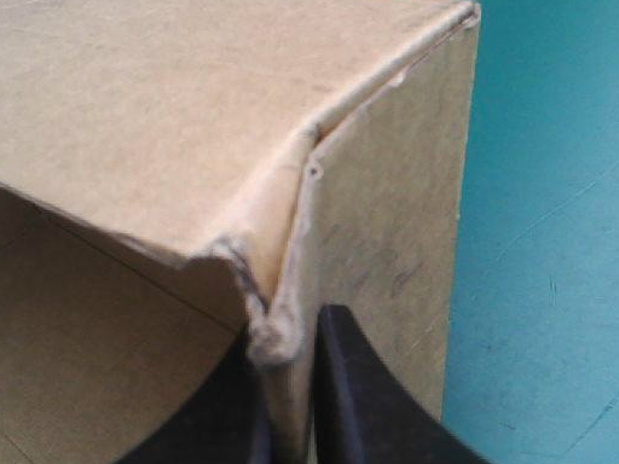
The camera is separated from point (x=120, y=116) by 10.6 cm.
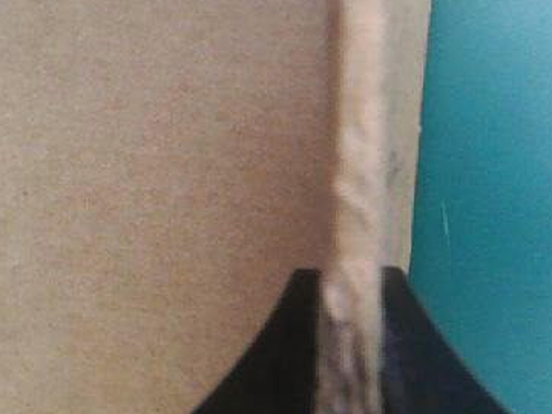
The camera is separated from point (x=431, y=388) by 8.6 cm.
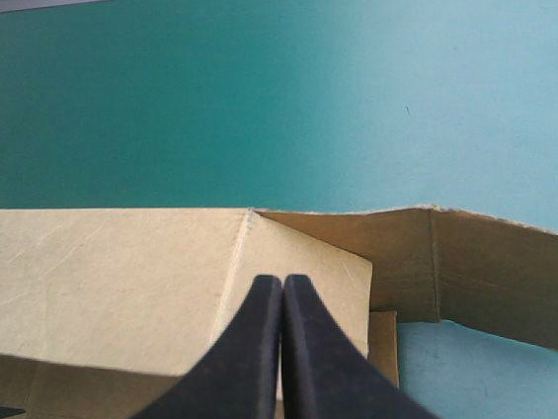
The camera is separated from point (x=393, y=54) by 52.8 cm.
